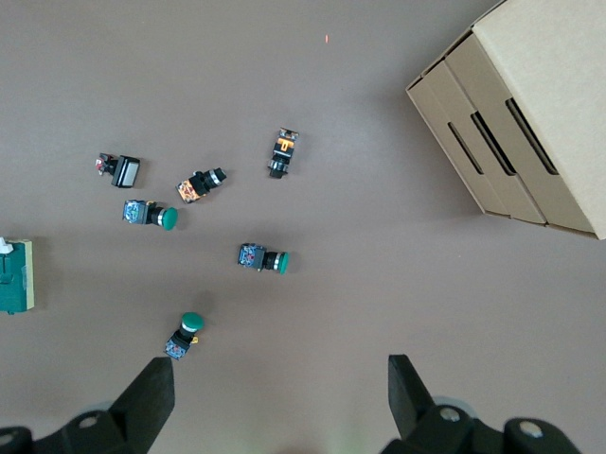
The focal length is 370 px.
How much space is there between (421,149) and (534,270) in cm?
28.4

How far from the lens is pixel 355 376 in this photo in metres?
0.65

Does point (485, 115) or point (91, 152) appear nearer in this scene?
point (485, 115)

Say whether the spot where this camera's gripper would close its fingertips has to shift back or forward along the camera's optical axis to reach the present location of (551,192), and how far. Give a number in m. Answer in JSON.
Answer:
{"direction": "forward", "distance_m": 0.218}

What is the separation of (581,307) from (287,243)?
51.8cm

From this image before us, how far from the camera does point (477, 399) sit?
2.151 feet

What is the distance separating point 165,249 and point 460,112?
1.635ft

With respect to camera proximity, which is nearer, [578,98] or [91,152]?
[578,98]

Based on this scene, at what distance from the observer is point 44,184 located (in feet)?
2.00

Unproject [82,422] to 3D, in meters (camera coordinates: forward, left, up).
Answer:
(0.102, 0.063, -0.055)

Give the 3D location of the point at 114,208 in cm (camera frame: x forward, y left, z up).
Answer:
(61.5, 32.3, 3.4)

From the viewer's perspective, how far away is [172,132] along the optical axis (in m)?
0.59

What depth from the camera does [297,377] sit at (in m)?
0.66

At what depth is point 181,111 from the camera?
588 mm

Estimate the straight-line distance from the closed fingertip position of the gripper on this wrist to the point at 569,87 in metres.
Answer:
0.36

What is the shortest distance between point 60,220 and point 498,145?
2.221 ft

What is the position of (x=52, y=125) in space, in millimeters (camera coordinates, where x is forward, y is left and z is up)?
(596, 415, 170)

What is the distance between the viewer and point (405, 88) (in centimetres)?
57.5

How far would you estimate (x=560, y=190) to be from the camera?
36.6 cm

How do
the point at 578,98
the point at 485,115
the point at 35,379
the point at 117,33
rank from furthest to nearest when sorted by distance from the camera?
the point at 35,379, the point at 117,33, the point at 485,115, the point at 578,98

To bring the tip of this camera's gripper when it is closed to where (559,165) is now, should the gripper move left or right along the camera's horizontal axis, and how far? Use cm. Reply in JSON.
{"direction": "right", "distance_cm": 25.3}

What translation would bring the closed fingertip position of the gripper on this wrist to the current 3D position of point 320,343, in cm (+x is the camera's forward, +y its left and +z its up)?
(48.2, -3.8, -14.4)

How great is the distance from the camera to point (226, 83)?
580mm

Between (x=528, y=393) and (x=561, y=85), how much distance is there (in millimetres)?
560

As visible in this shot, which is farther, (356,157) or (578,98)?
(356,157)

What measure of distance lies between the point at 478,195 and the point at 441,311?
20.8 centimetres

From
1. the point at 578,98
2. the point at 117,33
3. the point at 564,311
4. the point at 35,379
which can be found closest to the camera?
the point at 578,98
